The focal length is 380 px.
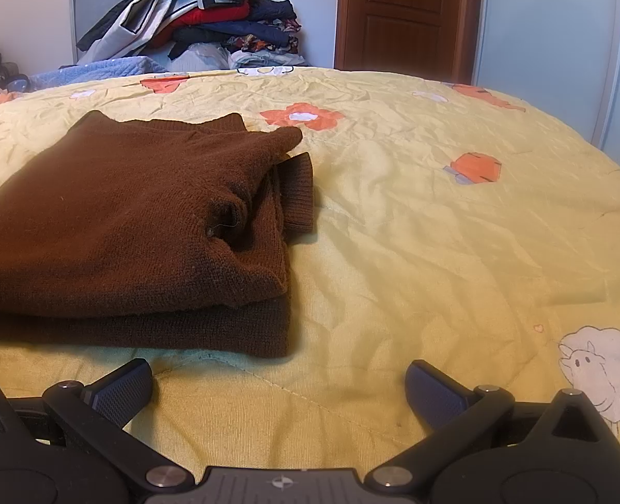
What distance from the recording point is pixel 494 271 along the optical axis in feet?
0.659

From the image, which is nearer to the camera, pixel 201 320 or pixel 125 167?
pixel 201 320

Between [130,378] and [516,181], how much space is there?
13.31 inches

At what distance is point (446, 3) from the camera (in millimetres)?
2082

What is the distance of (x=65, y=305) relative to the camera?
13.0 cm

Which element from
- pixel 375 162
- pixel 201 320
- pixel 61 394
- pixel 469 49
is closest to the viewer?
pixel 61 394

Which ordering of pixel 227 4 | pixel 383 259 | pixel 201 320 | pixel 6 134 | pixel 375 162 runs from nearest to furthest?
pixel 201 320, pixel 383 259, pixel 375 162, pixel 6 134, pixel 227 4

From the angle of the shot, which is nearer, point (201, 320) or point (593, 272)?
point (201, 320)

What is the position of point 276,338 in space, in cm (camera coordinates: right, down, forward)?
(-1.3, 3.3, 14.5)

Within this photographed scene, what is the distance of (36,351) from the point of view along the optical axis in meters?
0.134

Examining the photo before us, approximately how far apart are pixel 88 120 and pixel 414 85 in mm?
546

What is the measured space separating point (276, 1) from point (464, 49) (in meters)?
1.184

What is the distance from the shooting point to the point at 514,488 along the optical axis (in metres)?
0.048

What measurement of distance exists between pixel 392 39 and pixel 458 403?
2.622 metres

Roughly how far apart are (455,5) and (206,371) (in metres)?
2.815

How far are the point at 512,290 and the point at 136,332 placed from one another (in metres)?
0.186

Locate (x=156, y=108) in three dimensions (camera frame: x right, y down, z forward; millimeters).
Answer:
(-195, -188, 446)

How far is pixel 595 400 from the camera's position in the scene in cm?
12.9

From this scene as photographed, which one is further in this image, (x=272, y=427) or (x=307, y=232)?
(x=307, y=232)

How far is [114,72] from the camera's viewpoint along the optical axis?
83.2cm

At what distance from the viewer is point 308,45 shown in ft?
7.238

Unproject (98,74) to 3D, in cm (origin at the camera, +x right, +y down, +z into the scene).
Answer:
(-53.6, -47.2, 81.1)

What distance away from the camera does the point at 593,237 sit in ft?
0.812
